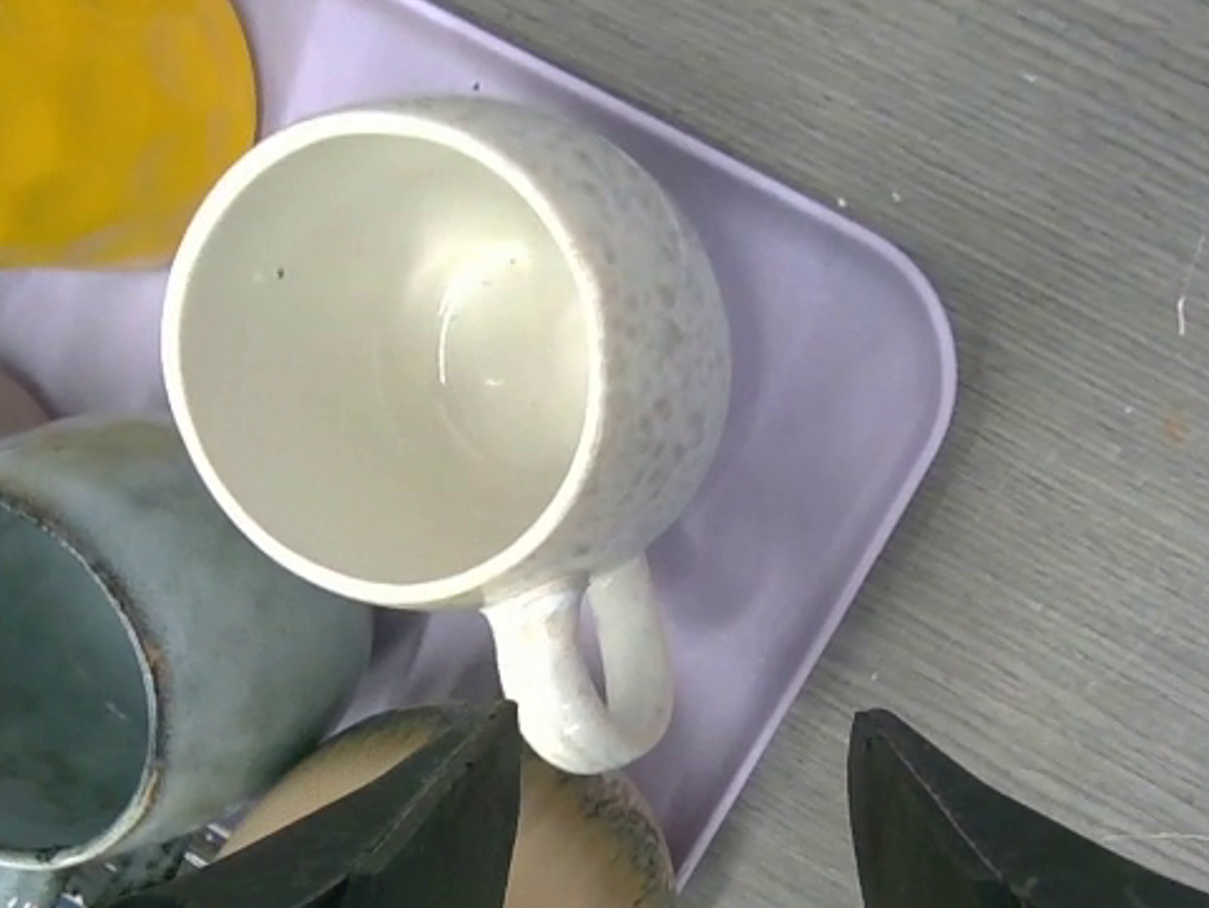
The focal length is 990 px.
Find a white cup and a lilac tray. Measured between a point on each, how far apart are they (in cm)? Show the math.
White cup: pixel (448, 348), depth ≈ 24.3 cm
Lilac tray: pixel (840, 328), depth ≈ 22.4 cm
Gap across the image ≈ 9.4 cm
Depth gap = 24.3 − 22.4 = 1.9 cm
Straight-line distance = √(gap across the image² + depth gap²) = √(9.4² + 1.9²) = 9.6 cm
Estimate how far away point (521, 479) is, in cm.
24.4
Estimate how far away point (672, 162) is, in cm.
22.0
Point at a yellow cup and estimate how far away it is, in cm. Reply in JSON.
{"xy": [74, 116], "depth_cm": 18.4}
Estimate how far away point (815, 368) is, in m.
0.227
